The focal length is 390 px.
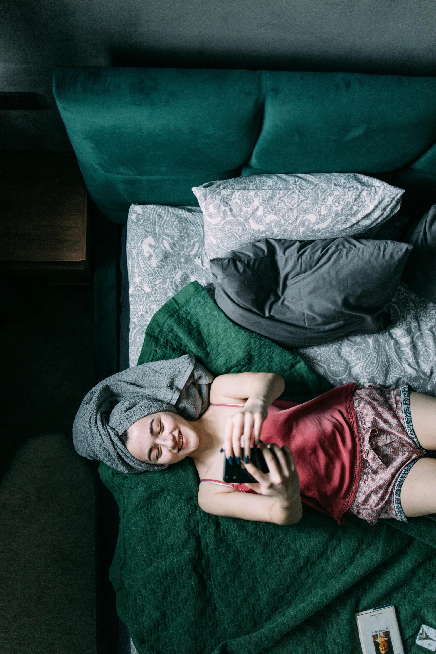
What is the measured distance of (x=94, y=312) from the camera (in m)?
1.77

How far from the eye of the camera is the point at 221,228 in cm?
142

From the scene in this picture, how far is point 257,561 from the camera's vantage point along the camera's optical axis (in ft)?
4.29

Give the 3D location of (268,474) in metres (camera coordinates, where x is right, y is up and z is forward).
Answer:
(0.13, -0.40, 1.05)

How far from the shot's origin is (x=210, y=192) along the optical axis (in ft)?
4.62

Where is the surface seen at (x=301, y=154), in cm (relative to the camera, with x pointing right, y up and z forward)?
(30, 63, 141)

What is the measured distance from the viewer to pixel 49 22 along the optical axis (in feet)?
4.04

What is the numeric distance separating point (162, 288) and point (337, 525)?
3.57 ft

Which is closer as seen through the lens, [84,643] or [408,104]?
[408,104]

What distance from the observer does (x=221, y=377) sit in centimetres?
144

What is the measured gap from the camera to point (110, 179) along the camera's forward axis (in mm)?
1468

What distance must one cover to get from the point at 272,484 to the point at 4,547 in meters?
1.44

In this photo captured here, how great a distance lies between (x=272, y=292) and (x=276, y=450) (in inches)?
23.6

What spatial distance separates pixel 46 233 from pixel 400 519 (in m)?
1.74

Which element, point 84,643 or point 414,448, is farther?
point 84,643

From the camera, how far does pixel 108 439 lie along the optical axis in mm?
1281

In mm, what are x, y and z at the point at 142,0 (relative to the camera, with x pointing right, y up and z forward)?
(-227, 987, 1176)

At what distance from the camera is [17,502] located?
1818 mm

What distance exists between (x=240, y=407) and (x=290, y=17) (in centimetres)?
130

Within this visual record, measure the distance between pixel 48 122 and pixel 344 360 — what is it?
1535mm
